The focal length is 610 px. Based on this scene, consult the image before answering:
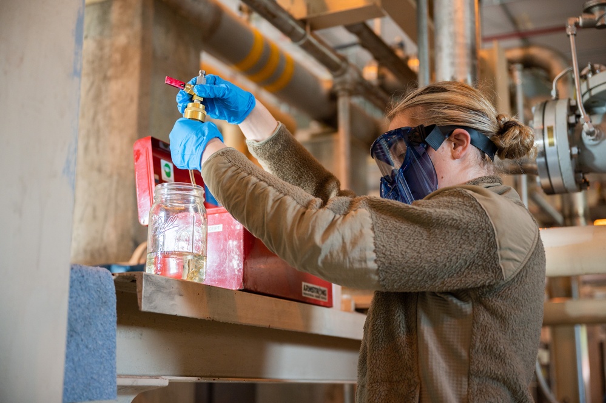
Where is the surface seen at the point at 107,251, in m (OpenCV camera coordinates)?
(-0.82, 0.21, 2.56)

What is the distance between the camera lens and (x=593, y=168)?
6.86 feet

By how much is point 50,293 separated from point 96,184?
1.93 m

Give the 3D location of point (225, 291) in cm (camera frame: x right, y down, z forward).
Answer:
(-15, 18, 123)

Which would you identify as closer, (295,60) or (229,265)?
(229,265)

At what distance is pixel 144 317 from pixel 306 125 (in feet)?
14.7

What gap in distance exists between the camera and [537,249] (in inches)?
43.8

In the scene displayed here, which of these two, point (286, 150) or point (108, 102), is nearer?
point (286, 150)

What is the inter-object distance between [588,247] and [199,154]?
151 cm

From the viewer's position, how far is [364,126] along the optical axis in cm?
436

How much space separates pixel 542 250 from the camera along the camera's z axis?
115 cm

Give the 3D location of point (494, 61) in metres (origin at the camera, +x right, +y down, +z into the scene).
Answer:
(1.03, -0.75, 3.29)

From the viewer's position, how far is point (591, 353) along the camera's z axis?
9953 mm

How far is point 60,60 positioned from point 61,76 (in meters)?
0.02

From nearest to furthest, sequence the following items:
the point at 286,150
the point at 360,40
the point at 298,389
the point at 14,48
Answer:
the point at 14,48 → the point at 286,150 → the point at 298,389 → the point at 360,40

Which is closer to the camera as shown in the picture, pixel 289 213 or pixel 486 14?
pixel 289 213

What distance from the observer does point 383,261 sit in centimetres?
97

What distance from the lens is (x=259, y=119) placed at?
146cm

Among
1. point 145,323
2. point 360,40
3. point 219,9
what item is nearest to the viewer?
point 145,323

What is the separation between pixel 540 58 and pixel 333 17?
5.91 ft

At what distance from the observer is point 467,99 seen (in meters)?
1.26

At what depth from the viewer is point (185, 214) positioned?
4.29 feet

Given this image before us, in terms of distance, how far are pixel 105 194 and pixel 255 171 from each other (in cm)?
170
